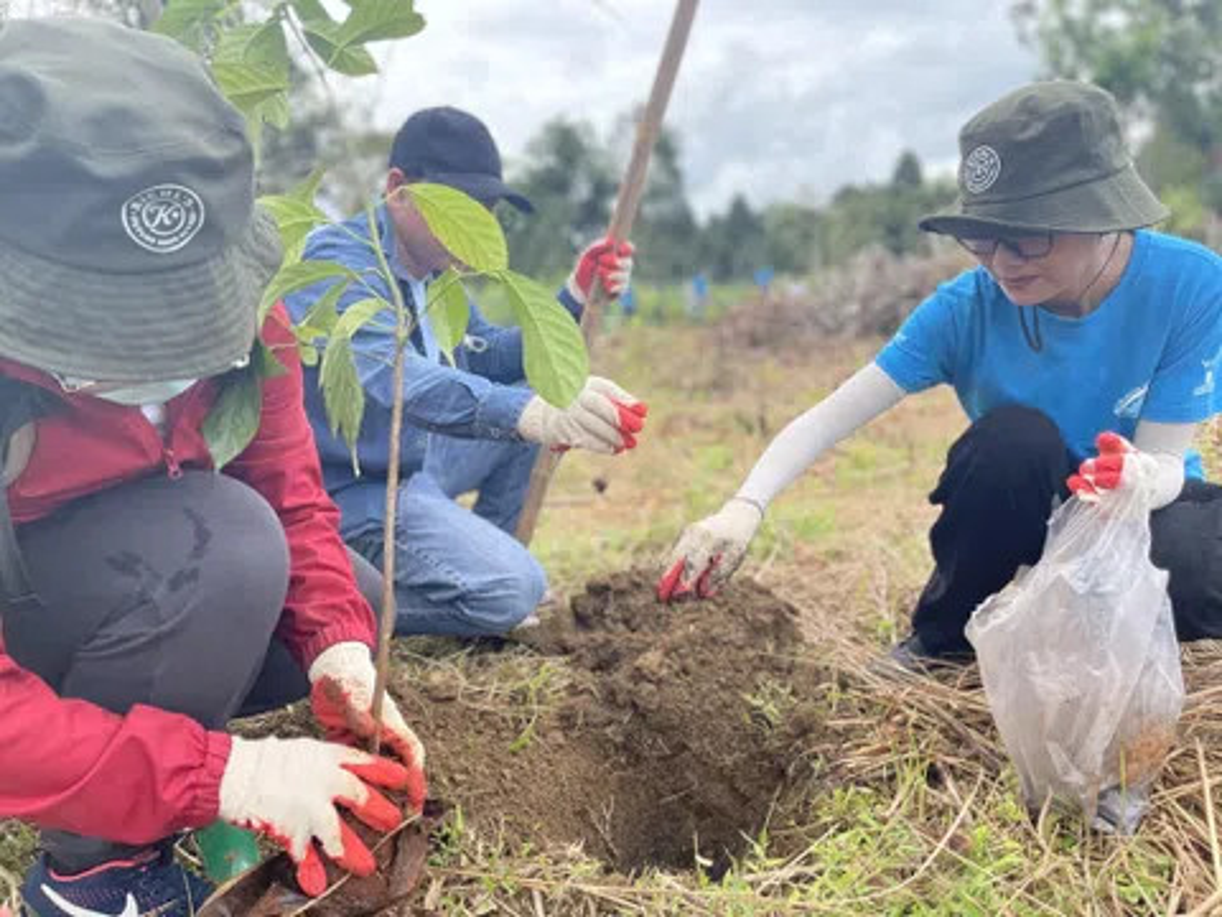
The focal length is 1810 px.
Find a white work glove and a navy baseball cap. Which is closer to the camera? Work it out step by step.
White work glove: at (311, 801), depth ~ 189.1 cm
Navy baseball cap: at (454, 156), depth ~ 280.9 cm
Depths: 189.1 < 280.9
Closer: white work glove
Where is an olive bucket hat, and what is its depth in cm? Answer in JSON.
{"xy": [1047, 166], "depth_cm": 226.1}
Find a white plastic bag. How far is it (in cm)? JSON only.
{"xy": [1085, 663], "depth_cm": 212.8}
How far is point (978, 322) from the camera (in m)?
2.501
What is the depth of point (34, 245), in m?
1.732
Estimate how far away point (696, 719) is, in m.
2.486
